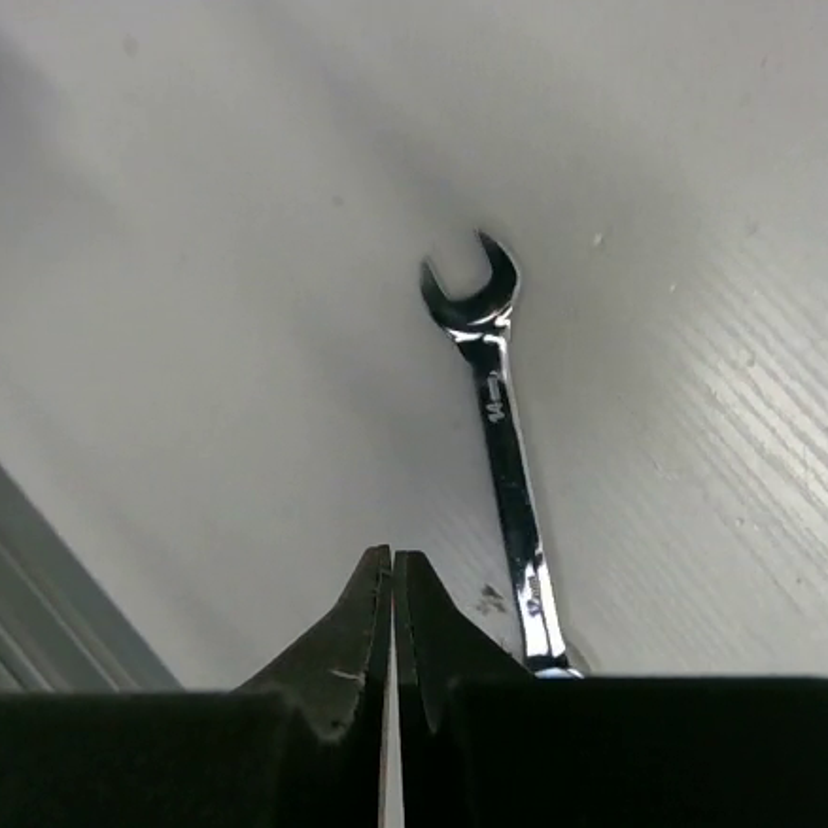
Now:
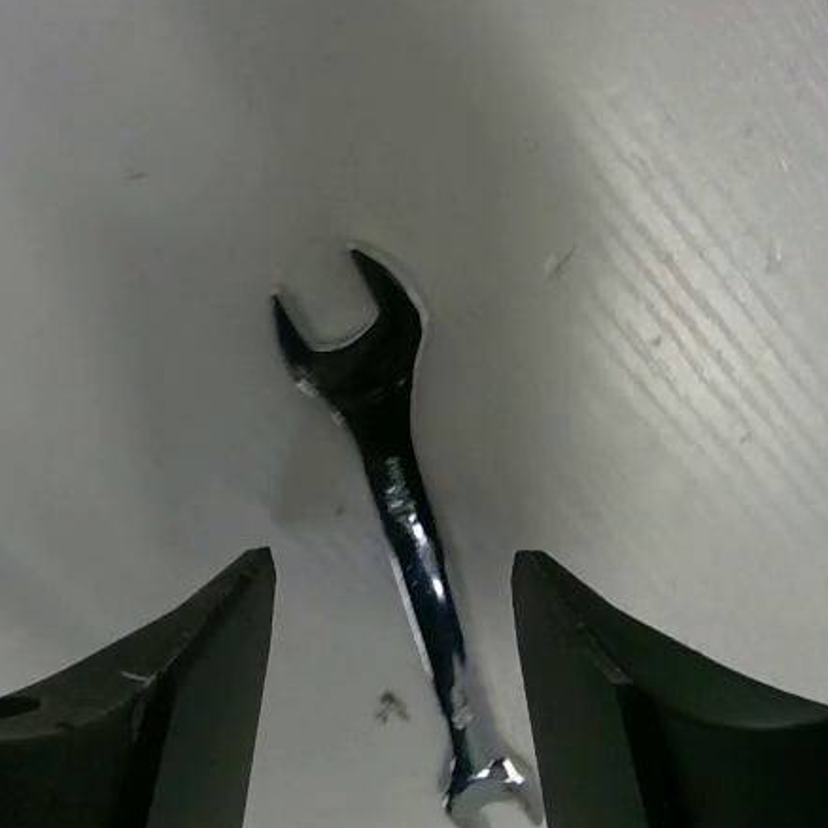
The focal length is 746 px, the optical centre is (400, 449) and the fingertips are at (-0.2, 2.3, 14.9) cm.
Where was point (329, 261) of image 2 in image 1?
[464, 233]
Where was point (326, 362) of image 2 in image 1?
[453, 310]
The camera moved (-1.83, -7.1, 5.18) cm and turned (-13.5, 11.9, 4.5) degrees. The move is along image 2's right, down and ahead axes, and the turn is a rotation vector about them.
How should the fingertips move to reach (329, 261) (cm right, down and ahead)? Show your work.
In image 1: (464, 233)
Lens distortion: small
With the camera's turn undone = (464, 233) rotated by (13.5, -11.9, -4.5) degrees = (280, 23)
Parallax in y = 23 − 261 = -238 px
Pixels from centre = 23 − 449 = -426 px
Depth = (focal length × move down − pixels from centre × move ahead) ÷ parallax = (746 × (-7.1) − (-426) × 5.18) ÷ (-238) = (-5296.6 − (-2206.68)) ÷ (-238) = -3089.92 ÷ (-238) = 13.0 cm
Right of the camera = (x − centre x) × depth ÷ focal length = (329 − 400) × 13.0 ÷ 746 = -1.2 cm
Down from the camera = (y − centre y) × depth ÷ focal length = (261 − 449) × 13.0 ÷ 746 = -3.3 cm
From the fingertips = (right, down, depth) − fingertips = (-1.2, -3.3, 13.0) − (-0.2, 2.3, 14.9) = (-1.0, -5.6, -1.9) cm
Between the fingers? no
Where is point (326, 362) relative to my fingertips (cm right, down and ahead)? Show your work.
In image 1: (453, 310)
Lens distortion: small
With the camera's turn undone = (453, 310) rotated by (13.5, -11.9, -4.5) degrees = (275, 116)
Parallax in y = 116 − 362 = -246 px
Pixels from centre = 116 − 449 = -333 px
Depth = (focal length × move down − pixels from centre × move ahead) ÷ parallax = (746 × (-7.1) − (-333) × 5.18) ÷ (-246) = (-5296.6 − (-1724.94)) ÷ (-246) = -3571.66 ÷ (-246) = 14.5 cm
Right of the camera = (x − centre x) × depth ÷ focal length = (326 − 400) × 14.5 ÷ 746 = -1.4 cm
Down from the camera = (y − centre y) × depth ÷ focal length = (362 − 449) × 14.5 ÷ 746 = -1.7 cm
From the fingertips = (right, down, depth) − fingertips = (-1.4, -1.7, 14.5) − (-0.2, 2.3, 14.9) = (-1.2, -4.0, -0.4) cm
Between the fingers? no
